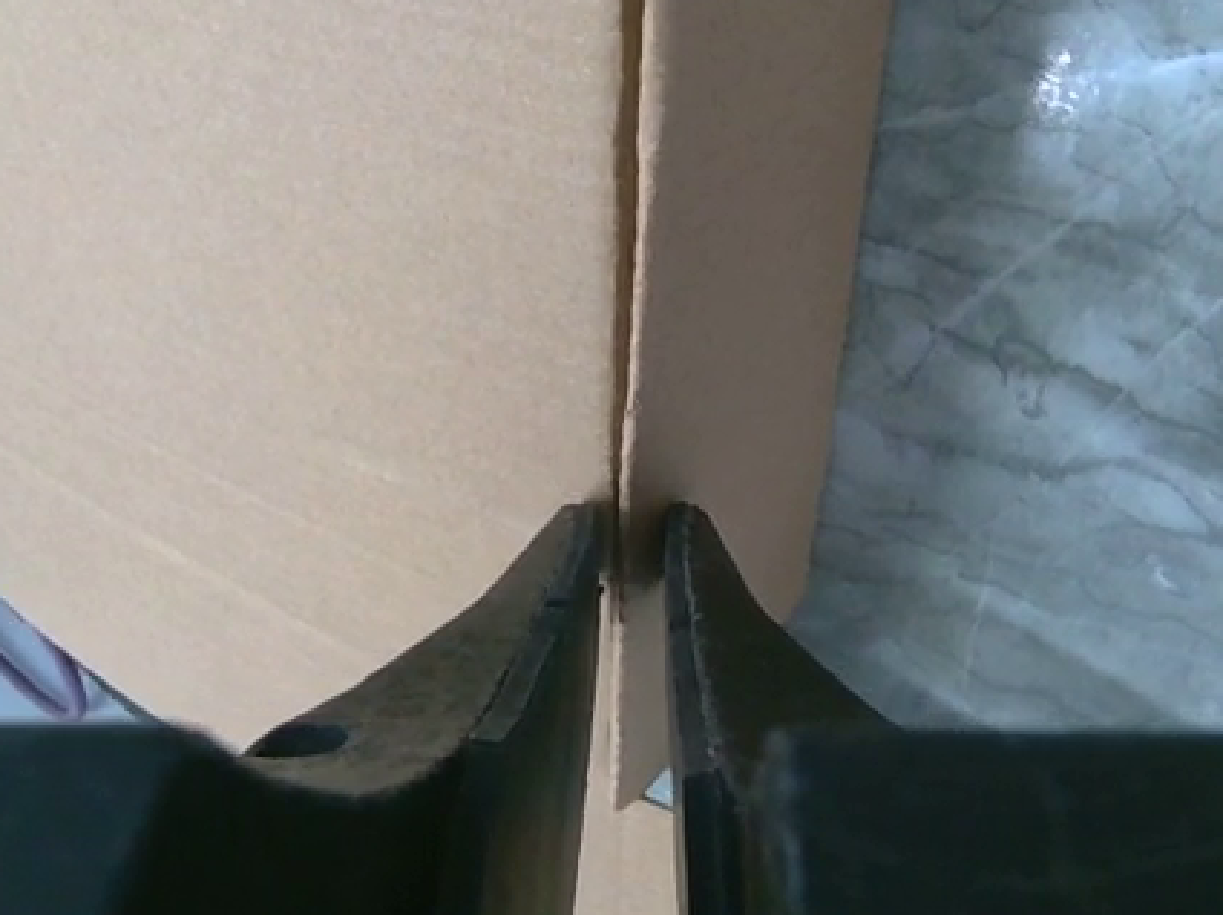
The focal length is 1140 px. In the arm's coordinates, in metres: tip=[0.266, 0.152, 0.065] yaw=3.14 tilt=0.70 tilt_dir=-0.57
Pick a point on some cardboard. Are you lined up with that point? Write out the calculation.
Cardboard: at (303, 156)
Going straight down, the gripper lands at: (757, 434)
Gap right in the picture ≈ -0.041 m
Gap up in the picture ≈ 0.047 m
Picture right, in the arm's axes = (cos(yaw), sin(yaw)) = (cos(3.14), sin(3.14)) = (-1.000, 0.002)
Picture up, in the arm's axes = (-sin(yaw), cos(yaw)) = (-0.002, -1.000)
Move = gap right * picture right + gap up * picture up = -0.041 * (-1.000, 0.002) + 0.047 * (-0.002, -1.000) = (0.041, -0.047) m
Goal = tip + move = (0.266, 0.152) + (0.041, -0.047) = (0.307, 0.105) m
Distance to move = sqrt(0.041^2 + (-0.047)^2) = 0.062 m
Lined up (within 0.02 m)? 0.062 >= 0.02, so no
